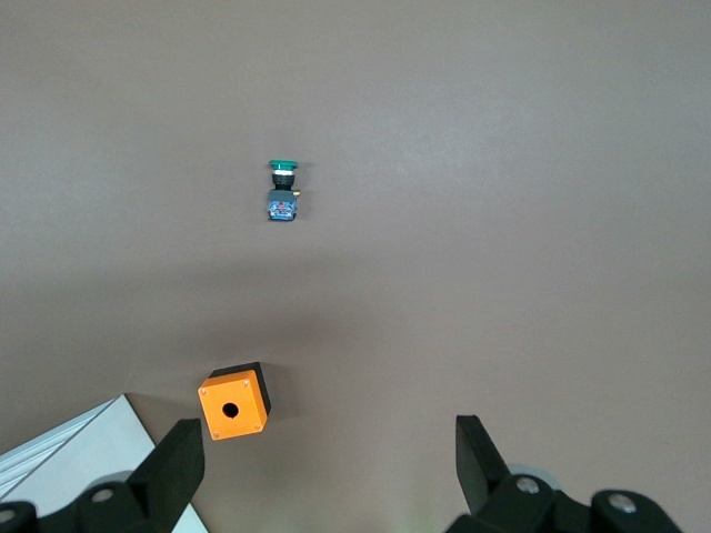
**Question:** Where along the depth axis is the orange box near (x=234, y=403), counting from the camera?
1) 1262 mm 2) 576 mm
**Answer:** 2) 576 mm

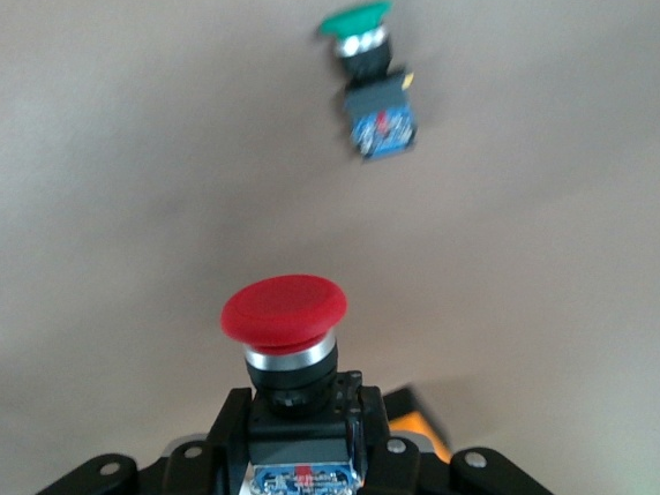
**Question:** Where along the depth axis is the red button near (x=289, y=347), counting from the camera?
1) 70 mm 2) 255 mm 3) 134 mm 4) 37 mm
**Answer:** 3) 134 mm

